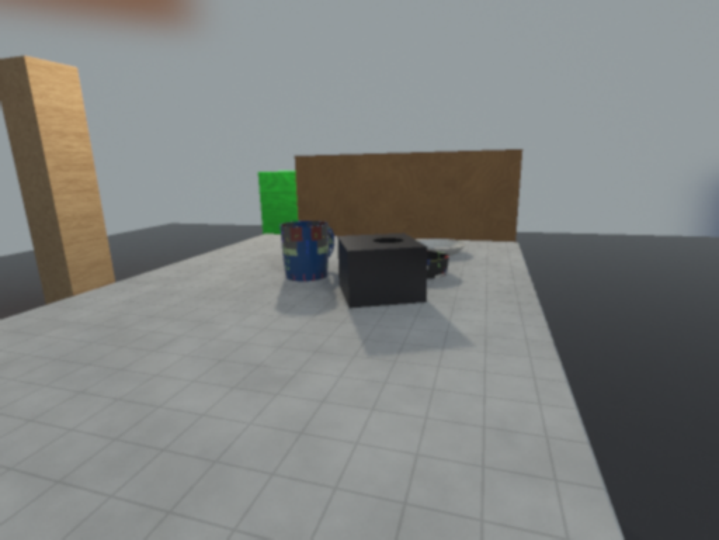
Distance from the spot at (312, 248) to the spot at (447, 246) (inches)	12.6
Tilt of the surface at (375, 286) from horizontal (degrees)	90
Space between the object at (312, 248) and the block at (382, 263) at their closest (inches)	1.5
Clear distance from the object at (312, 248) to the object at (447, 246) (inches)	6.5
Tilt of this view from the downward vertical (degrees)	76
